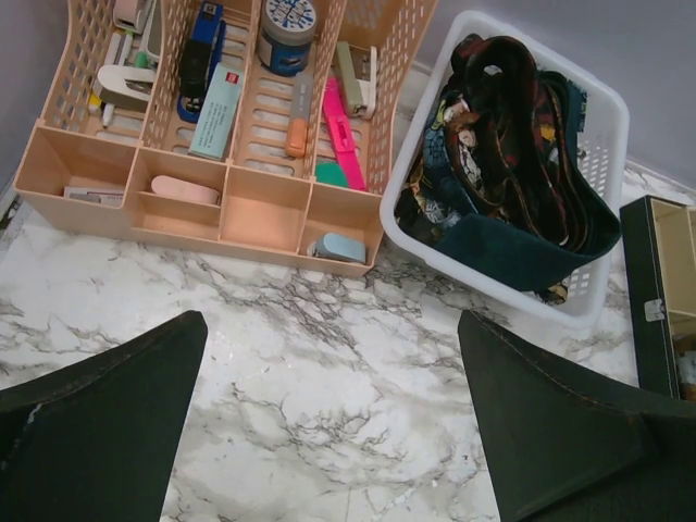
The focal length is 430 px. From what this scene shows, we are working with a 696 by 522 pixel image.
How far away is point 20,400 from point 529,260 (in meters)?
0.436

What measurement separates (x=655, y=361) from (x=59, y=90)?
0.738 meters

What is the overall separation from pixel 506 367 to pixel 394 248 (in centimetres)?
39.7

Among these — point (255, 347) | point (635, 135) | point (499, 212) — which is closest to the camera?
point (255, 347)

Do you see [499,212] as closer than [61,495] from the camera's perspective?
No

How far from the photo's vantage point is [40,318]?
39.9 centimetres

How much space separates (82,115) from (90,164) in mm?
69

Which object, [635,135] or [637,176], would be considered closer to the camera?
[635,135]

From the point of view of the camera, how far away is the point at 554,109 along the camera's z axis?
48.4 centimetres

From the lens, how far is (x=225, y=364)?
432 mm

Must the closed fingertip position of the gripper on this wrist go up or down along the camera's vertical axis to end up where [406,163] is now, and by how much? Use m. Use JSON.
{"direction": "up", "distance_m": 0.124}

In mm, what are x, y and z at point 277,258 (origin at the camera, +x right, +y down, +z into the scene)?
(-78, -8, 451)

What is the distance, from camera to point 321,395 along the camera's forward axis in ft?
1.475

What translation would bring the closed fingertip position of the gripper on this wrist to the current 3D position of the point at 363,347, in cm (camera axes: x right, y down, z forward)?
(2.0, 7.2, 32.8)

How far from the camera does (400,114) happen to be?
0.583 m

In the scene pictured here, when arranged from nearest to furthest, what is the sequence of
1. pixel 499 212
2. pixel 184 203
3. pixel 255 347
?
pixel 184 203
pixel 255 347
pixel 499 212

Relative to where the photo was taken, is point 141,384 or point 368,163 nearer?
point 141,384

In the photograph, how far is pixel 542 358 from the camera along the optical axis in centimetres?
10.0

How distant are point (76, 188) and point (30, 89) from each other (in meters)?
0.130

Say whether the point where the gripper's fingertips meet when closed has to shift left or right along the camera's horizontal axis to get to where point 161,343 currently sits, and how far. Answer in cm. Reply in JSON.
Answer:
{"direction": "left", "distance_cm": 4.5}

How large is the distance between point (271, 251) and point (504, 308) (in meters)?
0.303

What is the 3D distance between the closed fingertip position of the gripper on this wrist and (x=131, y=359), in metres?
0.067

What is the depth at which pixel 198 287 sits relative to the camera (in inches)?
17.60

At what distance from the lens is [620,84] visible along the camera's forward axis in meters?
0.568

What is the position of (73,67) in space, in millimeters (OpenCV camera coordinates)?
(-273, -195, 413)

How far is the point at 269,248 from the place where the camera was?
0.435 m

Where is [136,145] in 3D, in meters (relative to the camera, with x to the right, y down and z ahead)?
(-0.194, -0.109, 0.381)
